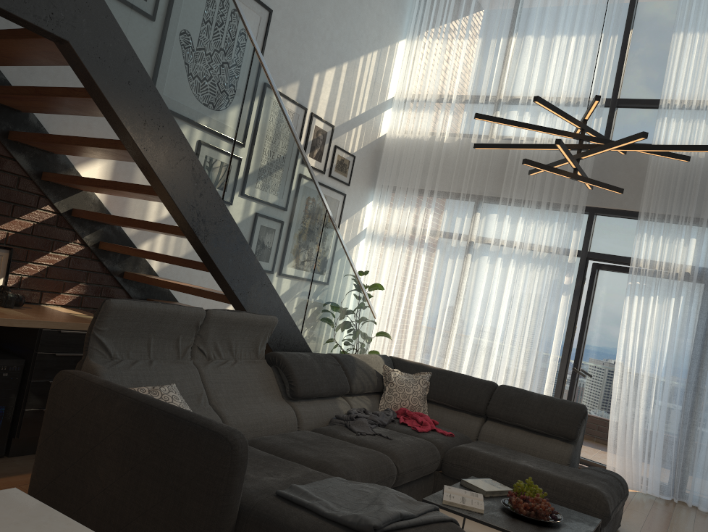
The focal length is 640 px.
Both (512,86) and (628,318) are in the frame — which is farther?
(512,86)

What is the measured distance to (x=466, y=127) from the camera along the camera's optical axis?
6.79 meters

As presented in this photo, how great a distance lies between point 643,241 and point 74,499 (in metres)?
5.17

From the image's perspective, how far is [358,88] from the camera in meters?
6.78

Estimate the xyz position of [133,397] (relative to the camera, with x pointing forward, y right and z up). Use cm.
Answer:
(255, -87, -52)

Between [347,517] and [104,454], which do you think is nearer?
[347,517]

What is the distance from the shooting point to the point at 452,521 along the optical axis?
2572 mm

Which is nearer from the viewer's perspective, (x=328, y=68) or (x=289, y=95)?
(x=289, y=95)

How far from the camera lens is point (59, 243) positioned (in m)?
4.11

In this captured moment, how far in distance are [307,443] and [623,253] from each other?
414cm

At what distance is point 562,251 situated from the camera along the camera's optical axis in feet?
20.1

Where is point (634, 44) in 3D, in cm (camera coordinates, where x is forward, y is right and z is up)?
(636, 279, 220)

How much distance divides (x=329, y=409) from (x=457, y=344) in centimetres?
270

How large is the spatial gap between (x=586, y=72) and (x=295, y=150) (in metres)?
3.59

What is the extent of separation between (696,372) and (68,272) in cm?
510

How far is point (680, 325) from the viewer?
5.63 meters

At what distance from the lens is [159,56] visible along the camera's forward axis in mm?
3120

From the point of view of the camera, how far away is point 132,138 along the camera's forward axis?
3.01m

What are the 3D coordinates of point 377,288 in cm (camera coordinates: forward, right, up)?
(685, 25, -24)

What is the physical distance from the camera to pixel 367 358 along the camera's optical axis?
486 cm

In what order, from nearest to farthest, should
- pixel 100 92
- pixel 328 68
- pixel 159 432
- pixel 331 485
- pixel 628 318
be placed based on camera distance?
pixel 159 432 < pixel 331 485 < pixel 100 92 < pixel 628 318 < pixel 328 68

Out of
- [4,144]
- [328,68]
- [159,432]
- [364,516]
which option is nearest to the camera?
[364,516]

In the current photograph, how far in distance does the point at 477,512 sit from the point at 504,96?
4.82 meters
